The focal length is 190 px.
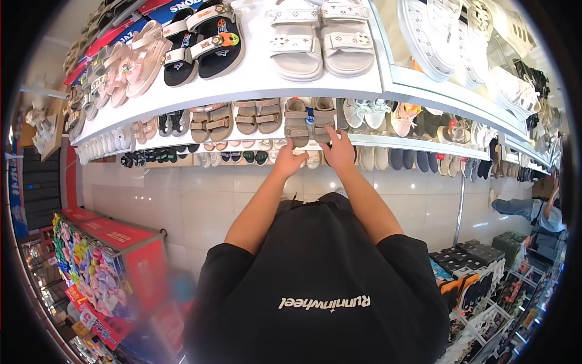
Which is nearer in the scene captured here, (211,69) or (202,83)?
(211,69)

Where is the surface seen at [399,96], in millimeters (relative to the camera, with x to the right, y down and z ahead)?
(170, -134, 234)

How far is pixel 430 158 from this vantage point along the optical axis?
1.126m

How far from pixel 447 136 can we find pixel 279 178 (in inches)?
35.61

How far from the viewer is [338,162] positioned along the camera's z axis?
0.537 m

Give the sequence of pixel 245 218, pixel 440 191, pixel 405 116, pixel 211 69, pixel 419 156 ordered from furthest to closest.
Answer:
pixel 440 191 > pixel 419 156 > pixel 405 116 > pixel 245 218 > pixel 211 69

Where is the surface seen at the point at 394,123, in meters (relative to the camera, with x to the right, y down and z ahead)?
(0.480, -0.273, 0.734)

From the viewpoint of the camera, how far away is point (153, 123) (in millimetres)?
664

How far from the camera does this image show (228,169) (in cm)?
151.0

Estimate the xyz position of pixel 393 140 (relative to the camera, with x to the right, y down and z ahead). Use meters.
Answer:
(0.536, -0.220, 0.854)

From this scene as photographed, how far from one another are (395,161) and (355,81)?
109.2 centimetres

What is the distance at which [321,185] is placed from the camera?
1506mm

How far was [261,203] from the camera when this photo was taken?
0.451 m

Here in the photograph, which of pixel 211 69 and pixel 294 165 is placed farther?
pixel 294 165

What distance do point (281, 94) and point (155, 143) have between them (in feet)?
2.562

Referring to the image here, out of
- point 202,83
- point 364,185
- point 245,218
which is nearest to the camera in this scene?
point 202,83

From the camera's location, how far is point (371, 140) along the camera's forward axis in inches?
30.14

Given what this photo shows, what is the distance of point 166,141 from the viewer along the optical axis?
2.300 feet

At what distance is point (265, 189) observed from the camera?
0.473 metres

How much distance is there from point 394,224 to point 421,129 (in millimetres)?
979

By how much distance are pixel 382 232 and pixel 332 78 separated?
1.136 feet

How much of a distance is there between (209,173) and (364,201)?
144.5 cm
